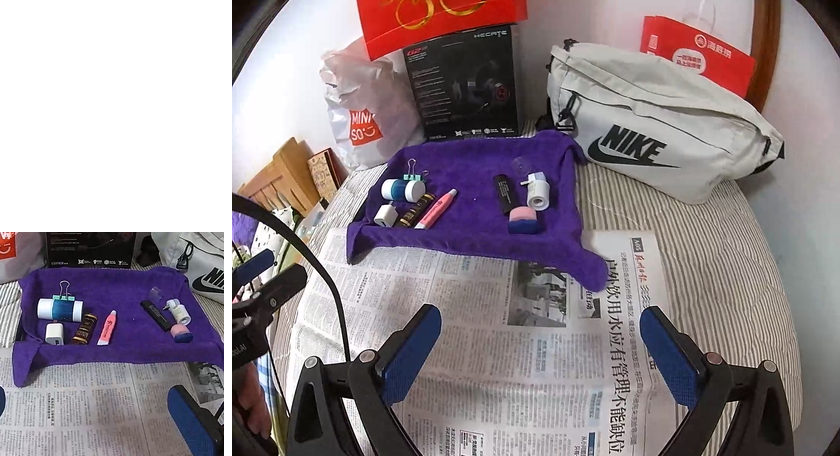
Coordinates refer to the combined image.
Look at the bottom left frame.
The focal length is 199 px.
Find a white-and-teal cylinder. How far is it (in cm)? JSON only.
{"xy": [59, 308], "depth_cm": 32.4}
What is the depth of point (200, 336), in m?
0.321
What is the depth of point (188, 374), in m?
0.285
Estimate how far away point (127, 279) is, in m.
0.414
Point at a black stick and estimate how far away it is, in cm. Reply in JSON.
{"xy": [156, 315], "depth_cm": 35.0}
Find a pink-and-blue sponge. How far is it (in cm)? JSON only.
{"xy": [181, 333], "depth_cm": 31.1}
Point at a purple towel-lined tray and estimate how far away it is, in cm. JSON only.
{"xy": [122, 350], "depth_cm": 27.4}
